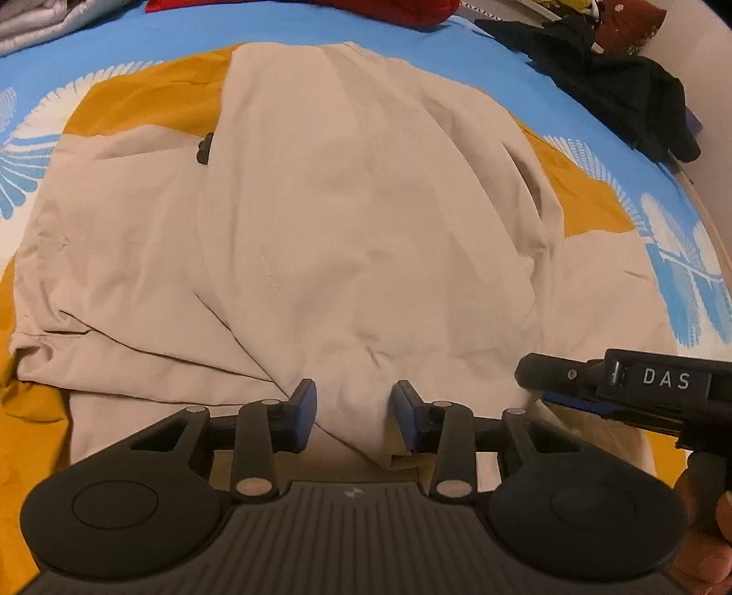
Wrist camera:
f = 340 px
(1) Give a pixel on an orange cloth, and its distance along the optical axis in millimeters.
Solution: (137, 105), 184 mm
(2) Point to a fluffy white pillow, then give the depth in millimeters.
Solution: not found
